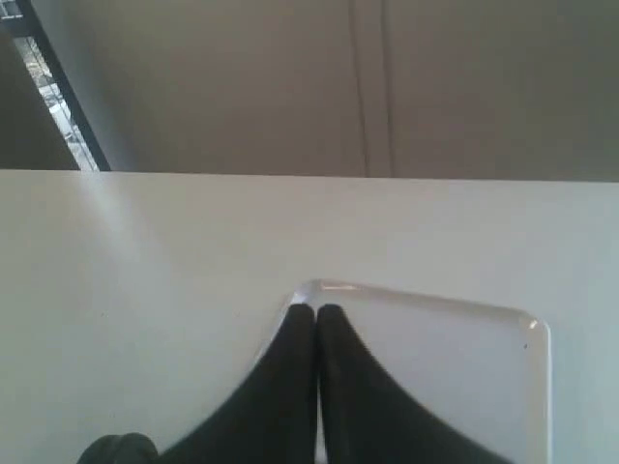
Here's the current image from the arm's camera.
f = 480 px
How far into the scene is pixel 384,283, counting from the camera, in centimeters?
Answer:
approx. 53.8 cm
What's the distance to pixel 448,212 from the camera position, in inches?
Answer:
approx. 24.4 in
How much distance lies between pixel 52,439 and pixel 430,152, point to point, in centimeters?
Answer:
approx. 68.5 cm
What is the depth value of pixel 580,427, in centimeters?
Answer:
approx. 38.8 cm
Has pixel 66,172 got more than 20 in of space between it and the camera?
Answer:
yes
